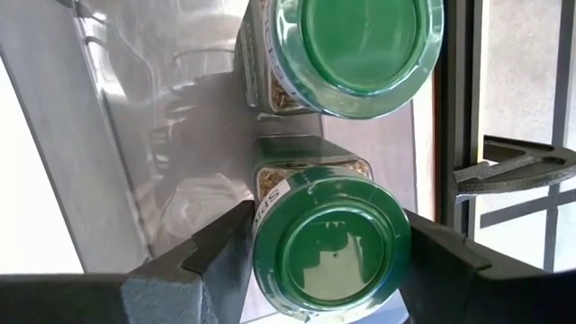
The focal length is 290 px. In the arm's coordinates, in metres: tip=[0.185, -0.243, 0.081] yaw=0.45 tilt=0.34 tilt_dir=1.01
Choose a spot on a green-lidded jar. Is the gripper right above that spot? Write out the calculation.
Green-lidded jar: at (328, 252)
Spot straight below the gripper: (319, 213)
Offset right in the picture ≈ -0.009 m (measured parallel to the ground, though from here the point appears right of the landing spot)
Offset up in the picture ≈ 0.000 m
Picture right, in the arm's axes = (cos(yaw), sin(yaw)) = (cos(0.45), sin(0.45)) = (0.900, 0.435)
Picture up, in the arm's axes = (-sin(yaw), cos(yaw)) = (-0.435, 0.900)
Move = offset right × picture right + offset up × picture up = -0.009 × (0.900, 0.435) + 0.000 × (-0.435, 0.900) = (-0.008, -0.004) m
Target = tip + move = (0.185, -0.243) + (-0.008, -0.004) = (0.177, -0.247) m
Length of the move = √((-0.008)² + (-0.004)²) = 0.009 m
Lined up (within 0.02 m)? 0.009 < 0.02, so yes
